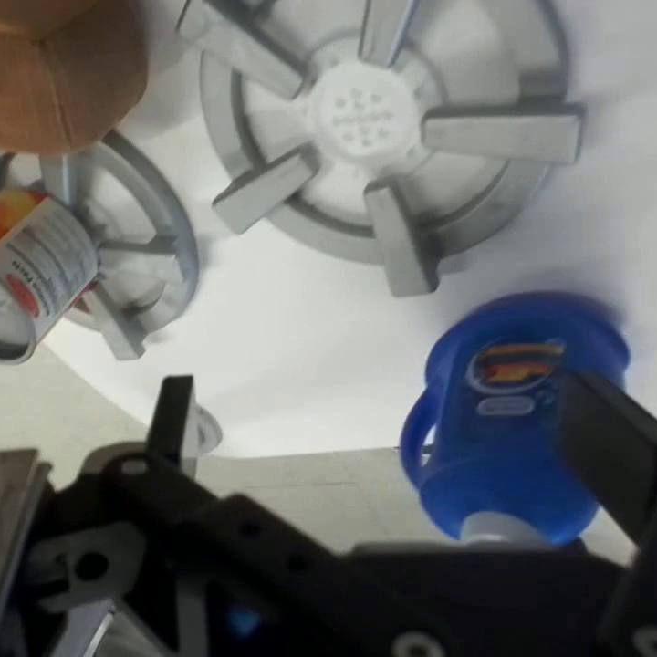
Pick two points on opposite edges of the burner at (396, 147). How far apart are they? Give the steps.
Actual size ≈ 13.5 cm
Opposite edges: (215, 147), (578, 147)
Apparent size = 578 − 215 = 363 px
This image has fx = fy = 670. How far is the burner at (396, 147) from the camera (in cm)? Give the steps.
Distance = focal length × actual size / apparent size = 670 × 13.5 / 363 = 24.9 cm
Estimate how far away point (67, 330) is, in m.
0.408
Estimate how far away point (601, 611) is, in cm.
7.9
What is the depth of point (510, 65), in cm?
21.6
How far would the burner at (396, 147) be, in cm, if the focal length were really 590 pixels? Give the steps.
Distance = focal length × actual size / apparent size = 590 × 13.5 / 363 = 21.9 cm
